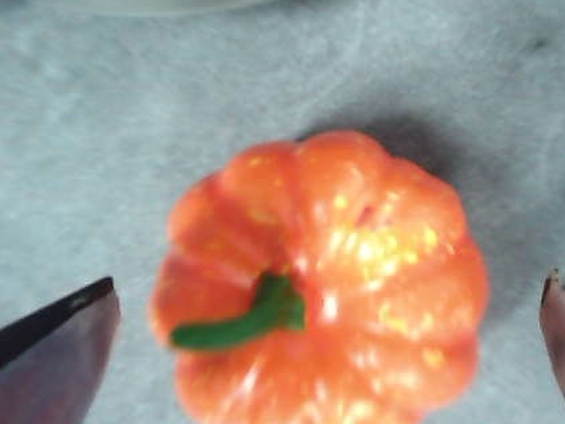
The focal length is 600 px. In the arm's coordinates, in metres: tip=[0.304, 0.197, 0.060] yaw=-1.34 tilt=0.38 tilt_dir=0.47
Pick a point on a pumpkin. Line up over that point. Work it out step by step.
Pumpkin: pixel (322, 294)
Where the gripper would land: (332, 292)
Offset right in the picture ≈ -0.002 m
Offset up in the picture ≈ -0.001 m
Picture right, in the arm's axes = (cos(yaw), sin(yaw)) = (cos(-1.34), sin(-1.34)) = (0.229, -0.973)
Picture up, in the arm's axes = (-sin(yaw), cos(yaw)) = (0.973, 0.229)
Move = offset right · picture right + offset up · picture up = -0.002 · (0.229, -0.973) + (-0.001) · (0.973, 0.229) = (-0.001, 0.002) m
Target = tip + move = (0.304, 0.197) + (-0.001, 0.002) = (0.303, 0.199) m
Distance to move = √((-0.001)² + 0.002²) = 0.002 m
Lined up to begin with (within 0.02 m)? 0.002 < 0.02, so yes
